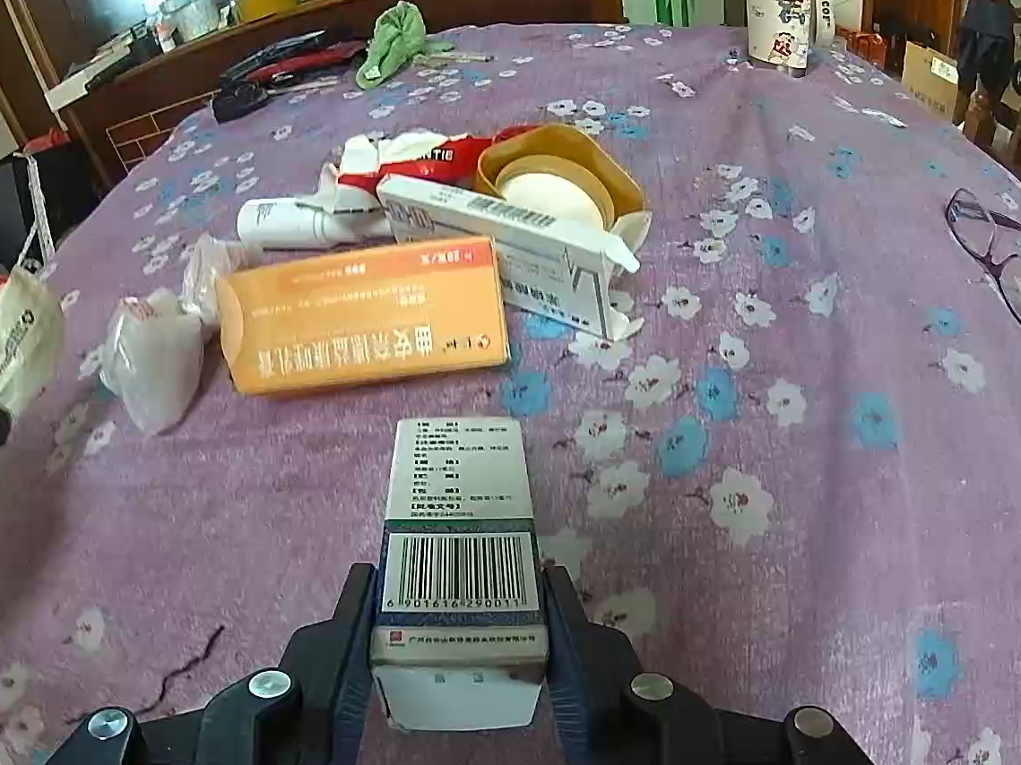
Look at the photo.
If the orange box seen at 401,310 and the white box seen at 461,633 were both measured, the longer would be the orange box.
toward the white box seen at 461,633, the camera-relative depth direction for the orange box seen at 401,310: closer
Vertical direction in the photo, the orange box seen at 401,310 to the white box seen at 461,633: down.
